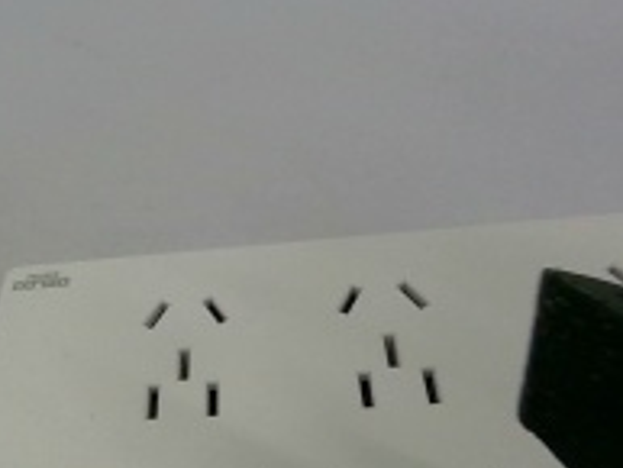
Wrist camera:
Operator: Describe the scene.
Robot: A white panel with power sockets runs across the lower part of the view, with a plain grey surface above it. Two groups of dark slots are clearly visible, and there is small, blurry lettering near the panel's left corner. A black object covers part of the panel on the right.
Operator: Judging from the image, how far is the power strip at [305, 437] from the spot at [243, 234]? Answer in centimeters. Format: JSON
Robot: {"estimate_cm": 8.3}
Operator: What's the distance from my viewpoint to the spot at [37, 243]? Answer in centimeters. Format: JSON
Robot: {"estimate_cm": 20.8}
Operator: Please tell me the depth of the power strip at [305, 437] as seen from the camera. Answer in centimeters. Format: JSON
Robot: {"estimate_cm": 13.7}
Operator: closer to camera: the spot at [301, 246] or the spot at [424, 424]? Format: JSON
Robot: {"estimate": "spot at [424, 424]"}
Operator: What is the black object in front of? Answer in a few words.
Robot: The white socket panel
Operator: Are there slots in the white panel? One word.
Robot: Yes
